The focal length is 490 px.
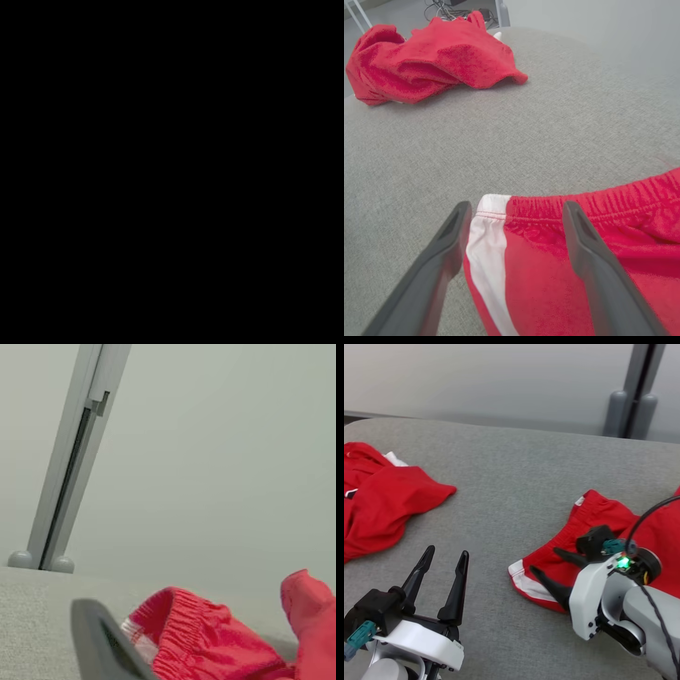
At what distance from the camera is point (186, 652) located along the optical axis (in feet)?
0.924

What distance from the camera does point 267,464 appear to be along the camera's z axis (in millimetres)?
887

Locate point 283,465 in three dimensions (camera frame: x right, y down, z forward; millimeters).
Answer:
(169, -69, 901)

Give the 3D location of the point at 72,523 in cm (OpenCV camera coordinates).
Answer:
(-14.4, 1.6, 78.5)

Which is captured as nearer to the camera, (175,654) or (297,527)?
(175,654)

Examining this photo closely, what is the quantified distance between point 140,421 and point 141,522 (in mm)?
160

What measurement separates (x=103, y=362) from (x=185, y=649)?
1.717 feet

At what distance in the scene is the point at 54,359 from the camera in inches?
26.79

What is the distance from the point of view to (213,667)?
28.0cm

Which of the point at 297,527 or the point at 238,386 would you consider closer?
the point at 238,386

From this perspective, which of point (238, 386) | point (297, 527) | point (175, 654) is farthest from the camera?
point (297, 527)

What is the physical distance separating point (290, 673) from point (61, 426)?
1.643ft

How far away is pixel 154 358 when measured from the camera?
2.433 feet

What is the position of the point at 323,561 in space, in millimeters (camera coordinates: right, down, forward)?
(261, 92, 1021)

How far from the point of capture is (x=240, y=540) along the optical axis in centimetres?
92.9

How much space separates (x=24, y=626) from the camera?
0.339 metres

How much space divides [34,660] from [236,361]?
60.1 centimetres

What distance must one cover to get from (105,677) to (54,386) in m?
0.659

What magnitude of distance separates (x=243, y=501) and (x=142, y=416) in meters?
0.234

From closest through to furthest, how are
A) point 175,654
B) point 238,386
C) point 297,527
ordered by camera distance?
point 175,654 < point 238,386 < point 297,527

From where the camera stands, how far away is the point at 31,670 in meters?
0.291

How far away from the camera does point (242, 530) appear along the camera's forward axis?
36.28 inches
